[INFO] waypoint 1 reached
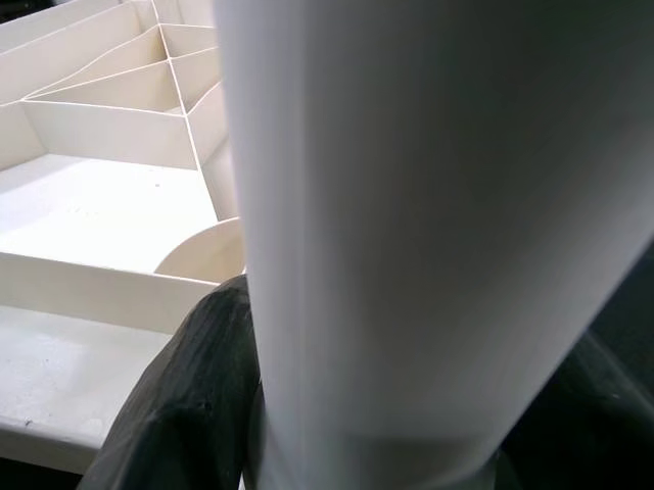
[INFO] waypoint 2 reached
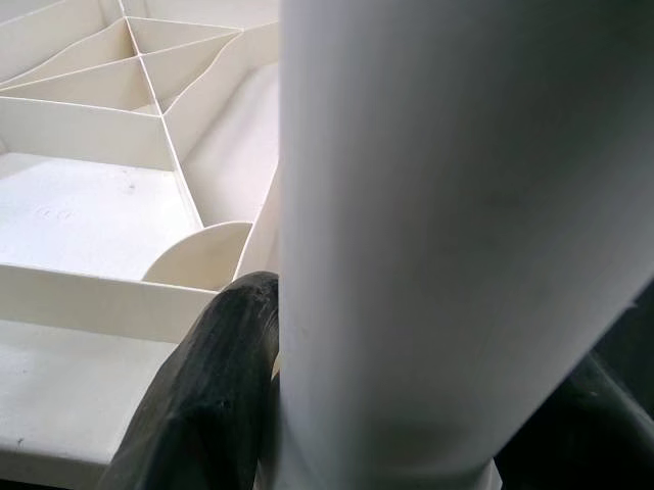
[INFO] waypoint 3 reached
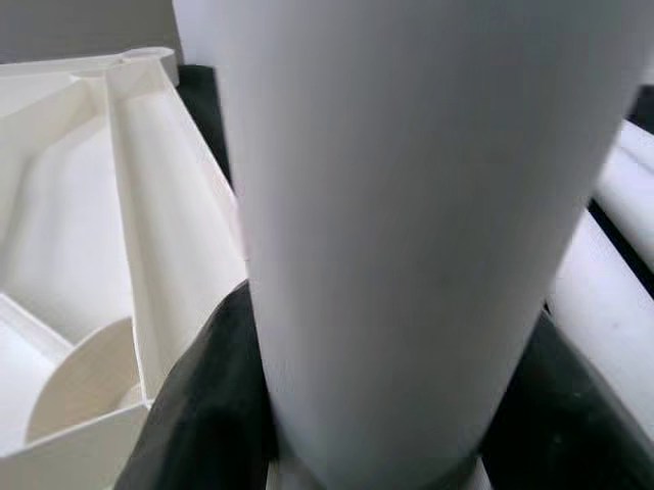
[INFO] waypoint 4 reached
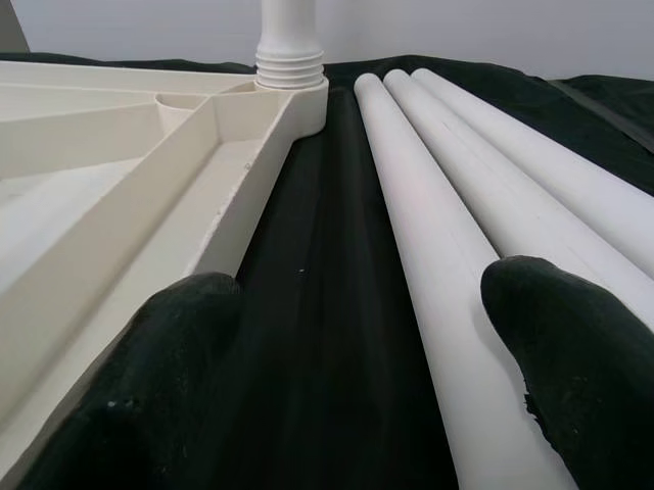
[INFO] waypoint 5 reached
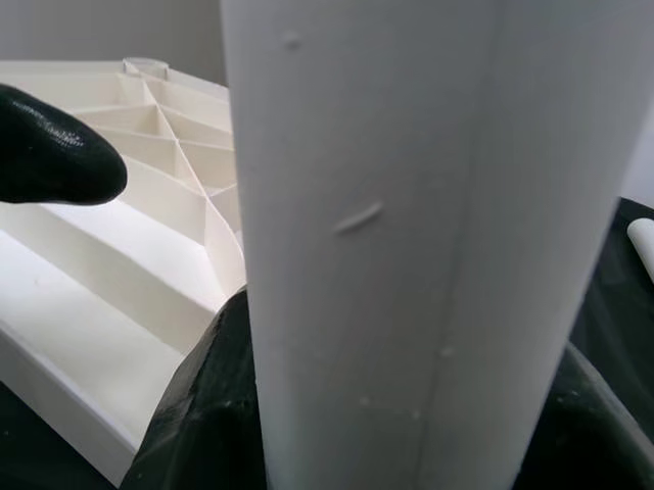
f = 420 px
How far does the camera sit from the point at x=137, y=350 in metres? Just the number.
0.184

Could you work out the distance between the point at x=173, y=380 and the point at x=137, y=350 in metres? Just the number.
0.135

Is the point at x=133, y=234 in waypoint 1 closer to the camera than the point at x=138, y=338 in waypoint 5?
no

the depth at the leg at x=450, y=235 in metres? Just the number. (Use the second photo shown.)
0.050

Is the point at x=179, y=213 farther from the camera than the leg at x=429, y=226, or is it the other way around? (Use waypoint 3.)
point at x=179, y=213

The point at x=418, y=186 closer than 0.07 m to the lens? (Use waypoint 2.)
yes

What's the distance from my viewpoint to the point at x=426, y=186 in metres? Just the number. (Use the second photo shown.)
0.048

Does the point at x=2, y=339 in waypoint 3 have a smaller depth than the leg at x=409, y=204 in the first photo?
no

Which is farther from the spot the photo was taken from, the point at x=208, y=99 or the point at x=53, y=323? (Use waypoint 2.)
point at x=208, y=99

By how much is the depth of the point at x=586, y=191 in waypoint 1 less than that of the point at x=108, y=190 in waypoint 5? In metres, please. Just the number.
0.049

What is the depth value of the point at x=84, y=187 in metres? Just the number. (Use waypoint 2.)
0.250

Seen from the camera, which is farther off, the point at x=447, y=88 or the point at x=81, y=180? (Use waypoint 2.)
point at x=81, y=180

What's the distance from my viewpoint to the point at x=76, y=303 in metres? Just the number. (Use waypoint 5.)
0.204

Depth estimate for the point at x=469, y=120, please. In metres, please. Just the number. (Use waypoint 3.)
0.043

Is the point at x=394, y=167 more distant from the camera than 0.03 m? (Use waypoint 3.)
yes

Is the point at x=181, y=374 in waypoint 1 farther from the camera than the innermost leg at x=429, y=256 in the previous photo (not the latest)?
no

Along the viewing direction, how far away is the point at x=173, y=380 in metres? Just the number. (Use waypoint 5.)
0.066

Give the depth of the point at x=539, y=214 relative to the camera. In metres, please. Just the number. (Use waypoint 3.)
0.050

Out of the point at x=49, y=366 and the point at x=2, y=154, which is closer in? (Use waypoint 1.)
point at x=49, y=366

